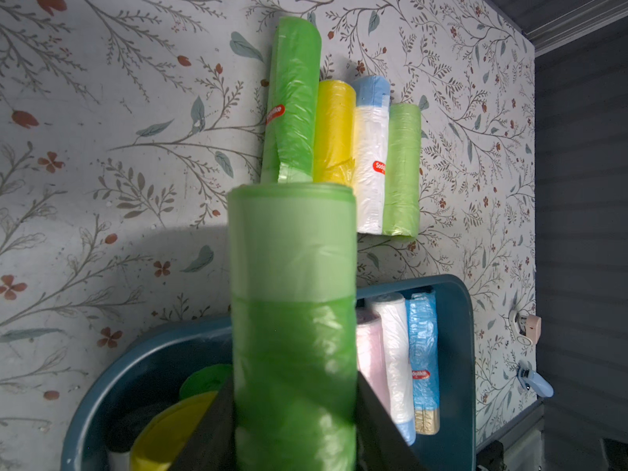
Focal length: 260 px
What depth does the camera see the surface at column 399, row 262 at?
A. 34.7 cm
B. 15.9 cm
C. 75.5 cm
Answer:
A
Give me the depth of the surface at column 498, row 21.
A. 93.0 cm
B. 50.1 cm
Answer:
B
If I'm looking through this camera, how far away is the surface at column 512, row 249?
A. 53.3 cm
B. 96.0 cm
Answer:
A
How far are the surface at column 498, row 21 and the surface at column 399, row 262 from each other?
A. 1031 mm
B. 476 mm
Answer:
B
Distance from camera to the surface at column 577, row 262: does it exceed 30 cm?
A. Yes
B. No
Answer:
A
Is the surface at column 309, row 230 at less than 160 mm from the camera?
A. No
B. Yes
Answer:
B
